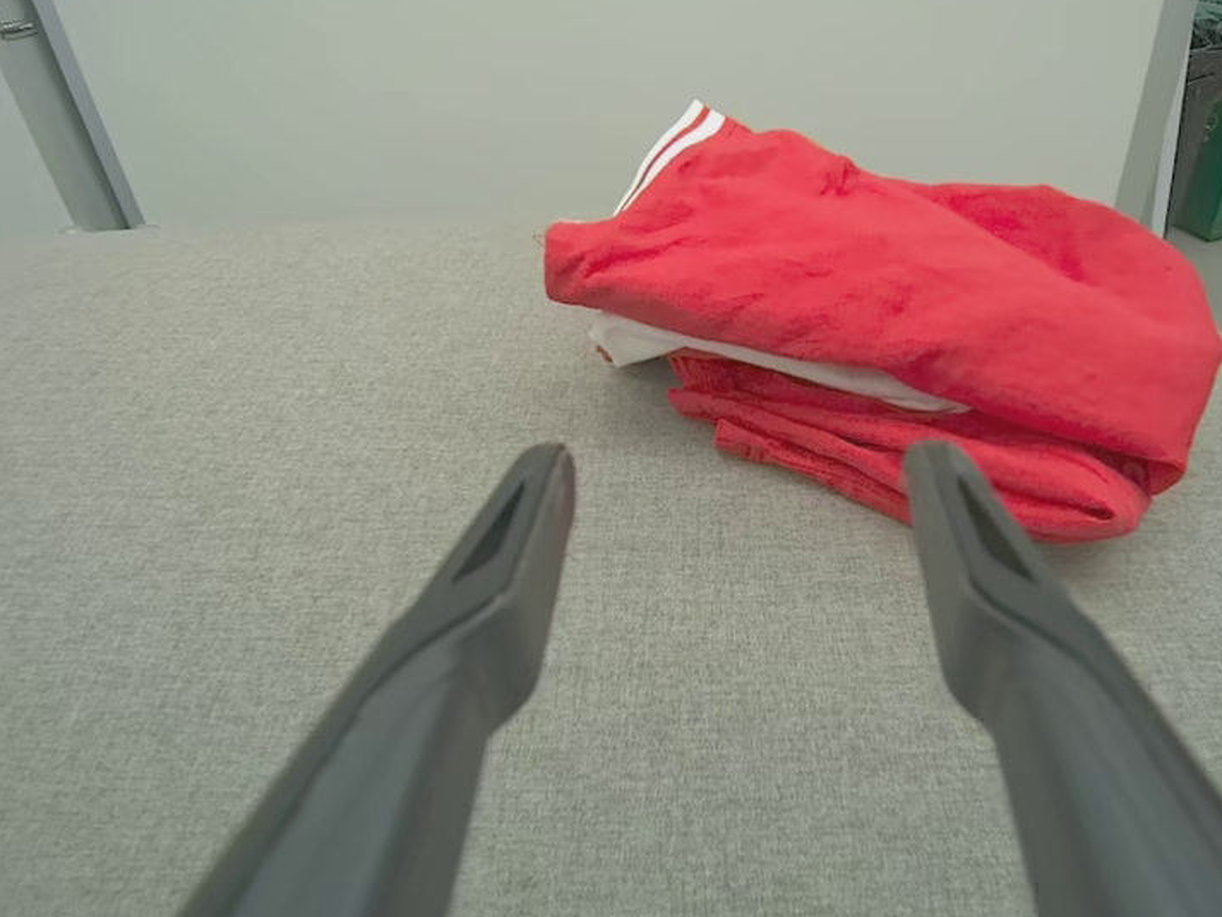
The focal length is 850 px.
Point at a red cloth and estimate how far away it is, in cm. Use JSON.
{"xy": [988, 288], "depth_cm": 25.4}
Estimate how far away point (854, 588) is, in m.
0.240
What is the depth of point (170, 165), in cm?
75.8
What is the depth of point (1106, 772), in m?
0.066
